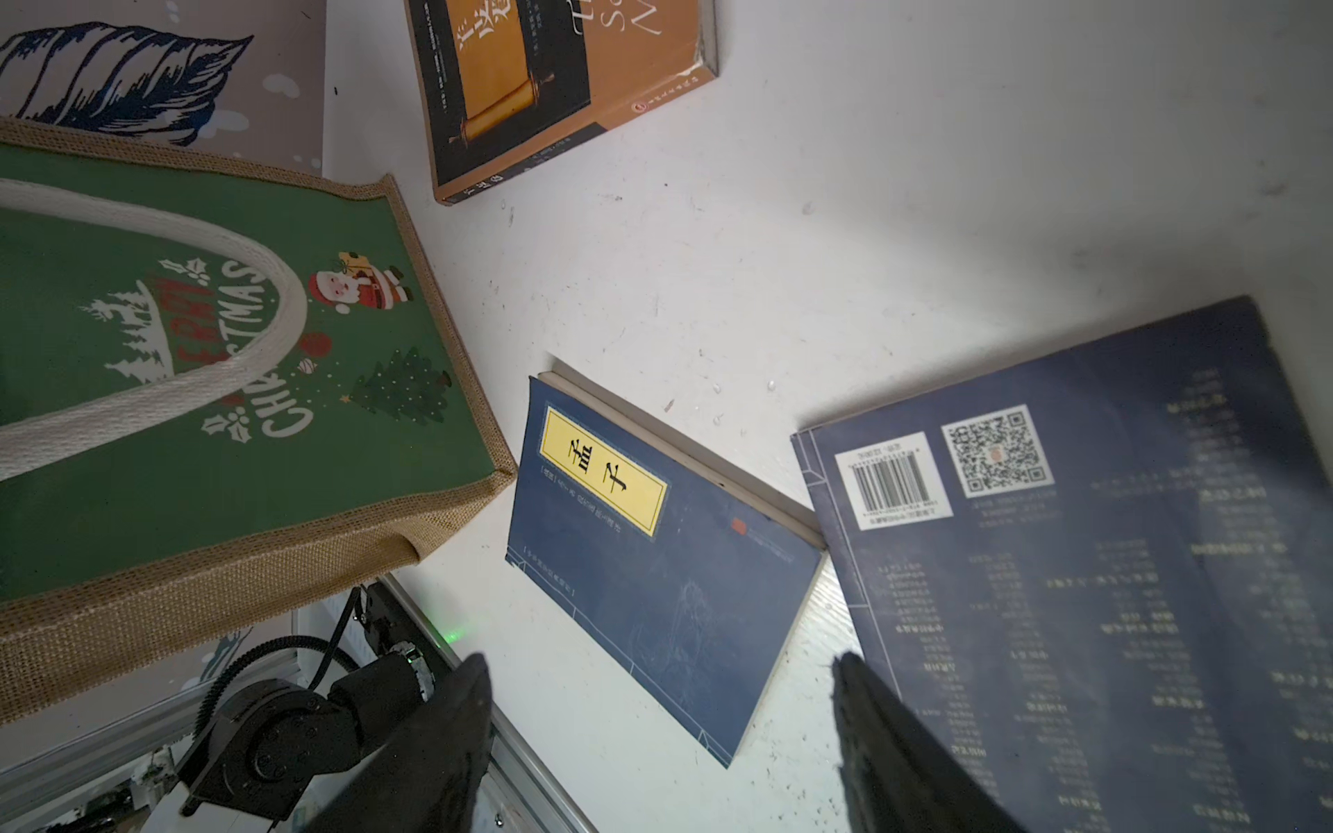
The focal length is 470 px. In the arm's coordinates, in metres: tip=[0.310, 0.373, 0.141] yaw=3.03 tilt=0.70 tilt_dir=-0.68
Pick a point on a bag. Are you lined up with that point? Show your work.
Bag: pixel (252, 443)
Where the gripper would land if lowered straight down: (832, 518)
Offset right in the picture ≈ -0.263 m
Offset up in the picture ≈ 0.017 m
Picture right, in the arm's axes = (cos(yaw), sin(yaw)) = (cos(3.03), sin(3.03)) = (-0.994, 0.111)
Picture up, in the arm's axes = (-sin(yaw), cos(yaw)) = (-0.111, -0.994)
Move = offset right × picture right + offset up × picture up = -0.263 × (-0.994, 0.111) + 0.017 × (-0.111, -0.994) = (0.260, -0.046) m
Goal = tip + move = (0.310, 0.373) + (0.260, -0.046) = (0.570, 0.327) m
Distance to move = √(0.260² + (-0.046)²) = 0.264 m
Lined up (within 0.02 m)? 0.264 ≥ 0.02, so no
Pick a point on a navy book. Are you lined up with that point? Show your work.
Navy book: pixel (1076, 516)
Where the gripper would land if lowered straight down: (832, 518)
Offset right in the picture ≈ 0.075 m
Offset up in the picture ≈ 0.016 m
Picture right, in the arm's axes = (cos(yaw), sin(yaw)) = (cos(3.03), sin(3.03)) = (-0.994, 0.111)
Picture up, in the arm's axes = (-sin(yaw), cos(yaw)) = (-0.111, -0.994)
Move = offset right × picture right + offset up × picture up = 0.075 × (-0.994, 0.111) + 0.016 × (-0.111, -0.994) = (-0.076, -0.008) m
Goal = tip + move = (0.310, 0.373) + (-0.076, -0.008) = (0.234, 0.365) m
Distance to move = √((-0.076)² + (-0.008)²) = 0.076 m
Lined up (within 0.02 m)? 0.076 ≥ 0.02, so no
